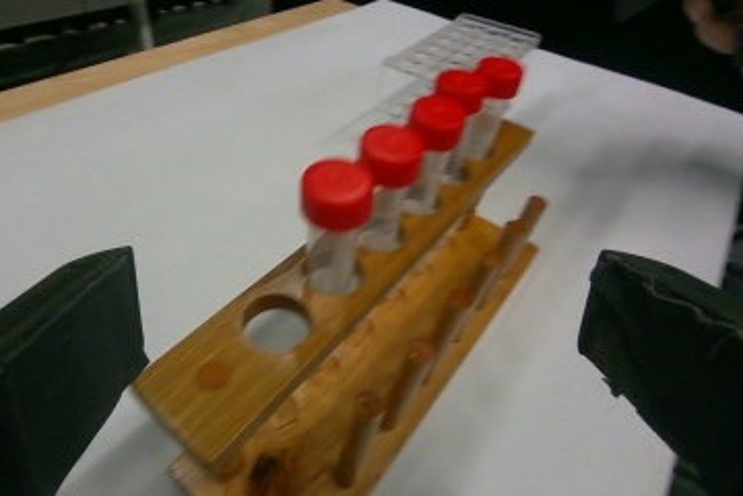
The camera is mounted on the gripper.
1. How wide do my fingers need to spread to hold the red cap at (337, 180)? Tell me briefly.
1.9 centimetres
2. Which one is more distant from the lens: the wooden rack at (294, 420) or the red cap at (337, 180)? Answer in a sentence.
The more distant is the wooden rack.
